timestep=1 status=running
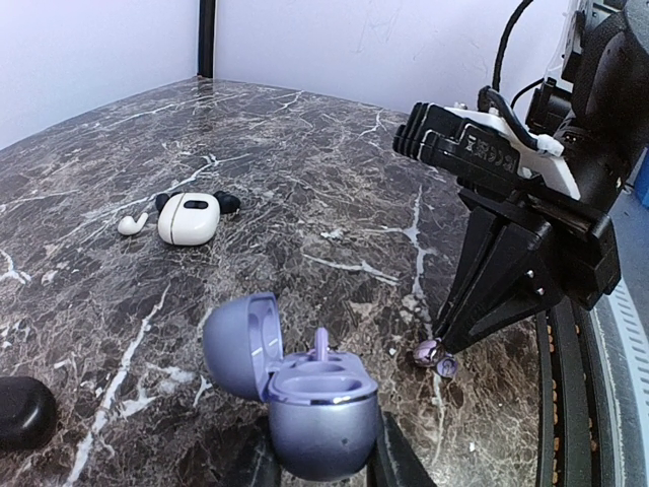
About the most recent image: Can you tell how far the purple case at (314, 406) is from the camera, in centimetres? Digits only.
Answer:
6.8
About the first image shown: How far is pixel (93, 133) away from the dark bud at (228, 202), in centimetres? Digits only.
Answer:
32.1
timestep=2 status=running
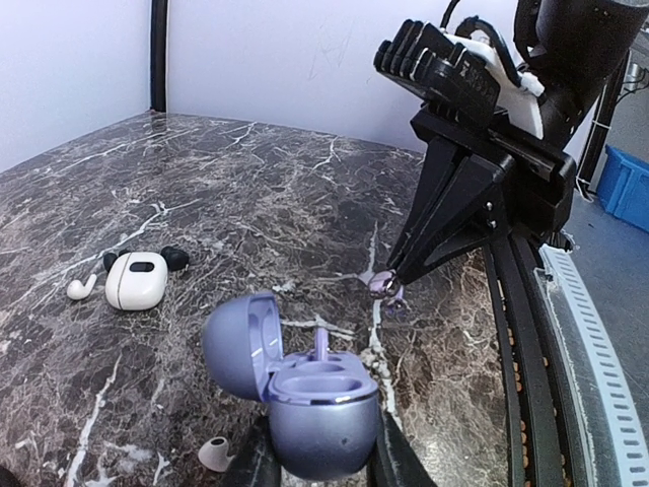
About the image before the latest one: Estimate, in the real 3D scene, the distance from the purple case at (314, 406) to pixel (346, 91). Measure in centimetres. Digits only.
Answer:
75.0
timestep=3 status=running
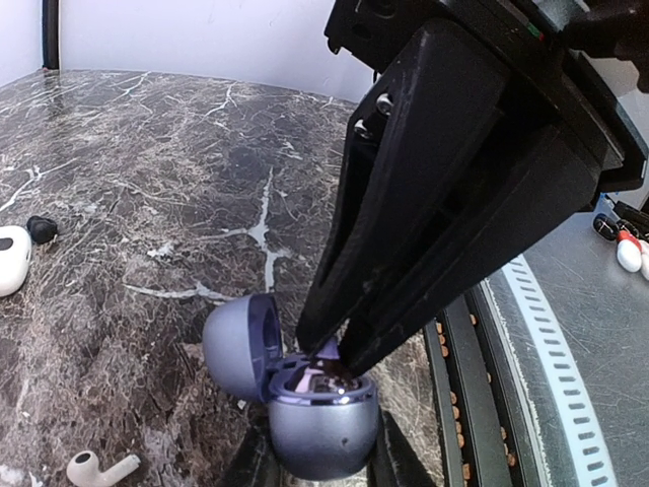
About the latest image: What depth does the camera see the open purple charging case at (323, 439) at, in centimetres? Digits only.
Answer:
6.7
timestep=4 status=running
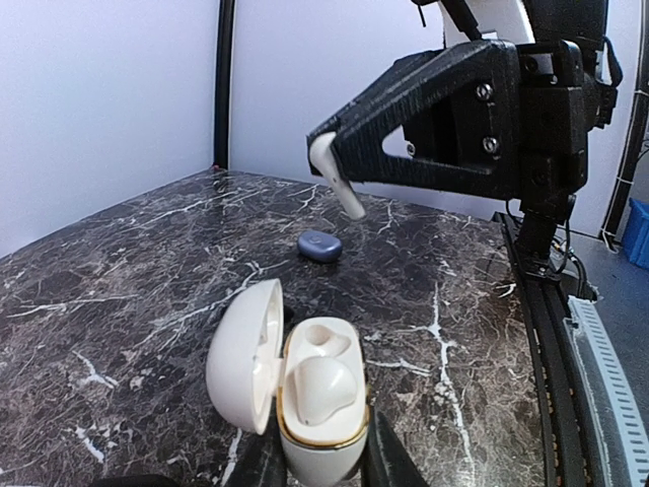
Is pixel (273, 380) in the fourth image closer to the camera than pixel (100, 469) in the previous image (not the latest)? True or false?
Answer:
True
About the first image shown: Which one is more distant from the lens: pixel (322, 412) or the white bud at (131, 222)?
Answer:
white bud at (131, 222)
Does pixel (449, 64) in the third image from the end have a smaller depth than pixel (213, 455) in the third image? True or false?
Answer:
True
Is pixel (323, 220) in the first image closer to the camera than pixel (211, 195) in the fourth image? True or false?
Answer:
True
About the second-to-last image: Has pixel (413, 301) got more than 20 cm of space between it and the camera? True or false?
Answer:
False
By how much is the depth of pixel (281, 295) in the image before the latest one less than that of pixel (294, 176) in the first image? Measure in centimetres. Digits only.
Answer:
15.0
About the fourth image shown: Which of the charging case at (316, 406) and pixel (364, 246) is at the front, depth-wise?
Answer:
charging case at (316, 406)
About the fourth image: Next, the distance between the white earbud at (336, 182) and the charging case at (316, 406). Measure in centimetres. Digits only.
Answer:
7.0
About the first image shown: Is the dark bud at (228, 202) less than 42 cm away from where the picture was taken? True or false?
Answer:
True
